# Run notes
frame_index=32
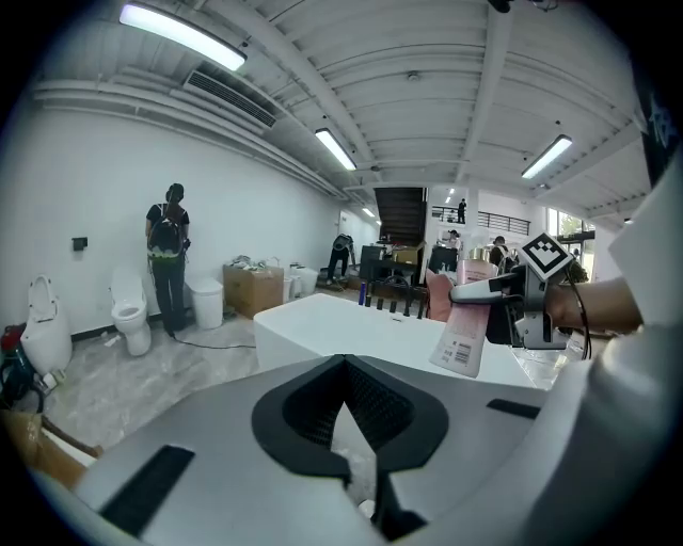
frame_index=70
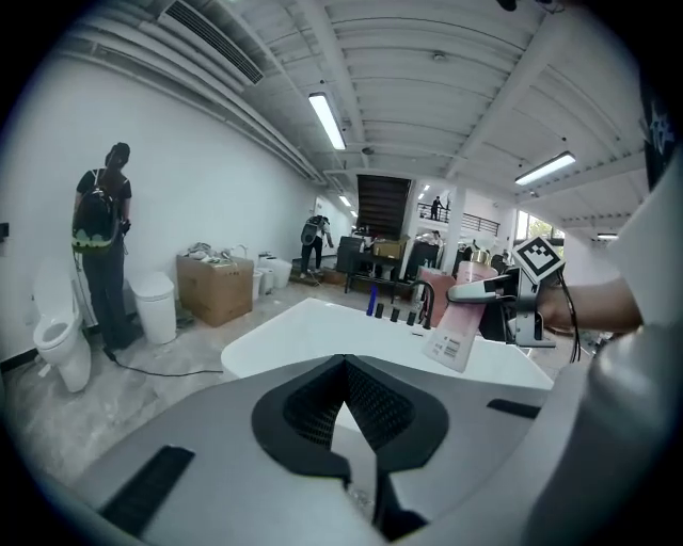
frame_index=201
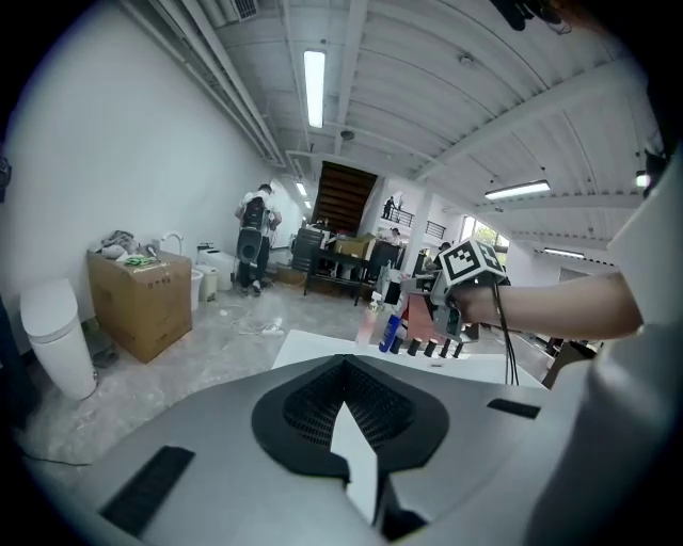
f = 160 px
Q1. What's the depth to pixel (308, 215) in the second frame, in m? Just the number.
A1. 4.62

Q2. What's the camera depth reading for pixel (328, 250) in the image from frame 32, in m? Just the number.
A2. 5.05

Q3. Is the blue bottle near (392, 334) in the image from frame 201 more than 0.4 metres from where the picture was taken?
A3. Yes.

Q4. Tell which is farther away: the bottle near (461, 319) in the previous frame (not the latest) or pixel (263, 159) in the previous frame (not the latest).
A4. pixel (263, 159) in the previous frame (not the latest)

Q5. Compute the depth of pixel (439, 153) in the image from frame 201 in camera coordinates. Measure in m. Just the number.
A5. 2.10

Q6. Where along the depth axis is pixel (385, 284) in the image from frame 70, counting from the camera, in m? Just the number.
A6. 3.30

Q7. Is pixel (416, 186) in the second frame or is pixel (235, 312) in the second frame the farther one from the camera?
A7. pixel (416, 186) in the second frame

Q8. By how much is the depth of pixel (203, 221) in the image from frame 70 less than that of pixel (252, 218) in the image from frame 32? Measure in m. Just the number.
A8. 0.88

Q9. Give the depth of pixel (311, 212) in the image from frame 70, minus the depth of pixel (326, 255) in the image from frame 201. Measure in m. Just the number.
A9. 1.87

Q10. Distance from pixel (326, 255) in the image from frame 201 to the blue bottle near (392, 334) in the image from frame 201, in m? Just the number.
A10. 2.31

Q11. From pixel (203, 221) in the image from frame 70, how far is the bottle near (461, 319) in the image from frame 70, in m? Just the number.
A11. 2.68

